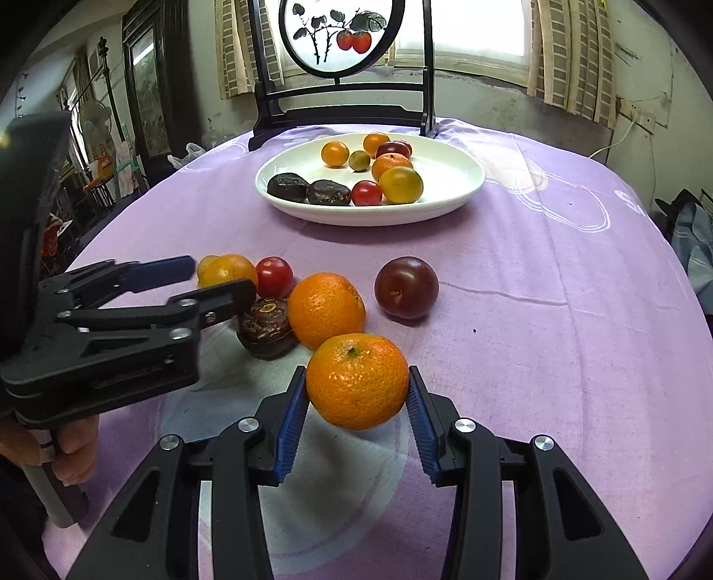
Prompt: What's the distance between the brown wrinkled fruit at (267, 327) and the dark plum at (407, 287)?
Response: 0.083 metres.

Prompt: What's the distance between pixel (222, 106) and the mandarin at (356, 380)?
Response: 1.673 metres.

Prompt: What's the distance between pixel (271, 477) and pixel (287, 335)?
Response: 0.096 metres.

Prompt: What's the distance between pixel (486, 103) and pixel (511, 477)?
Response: 1.131 metres.

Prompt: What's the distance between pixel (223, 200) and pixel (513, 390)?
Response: 0.367 metres.

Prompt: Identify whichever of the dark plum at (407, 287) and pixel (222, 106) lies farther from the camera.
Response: Pixel (222, 106).

